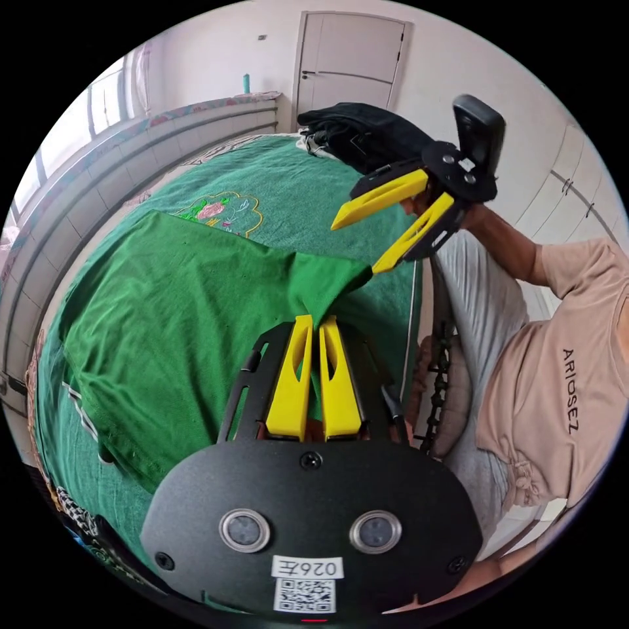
range to pixel (212, 232) (centimeters): 32.2
depth at pixel (332, 162) (centimeters): 57.2
camera distance pixel (234, 186) minus pixel (212, 314) (centimeters): 19.4
measured depth of pixel (203, 249) (centimeters): 29.7
nearest to cam (pixel (372, 299)|pixel (238, 310)): pixel (238, 310)
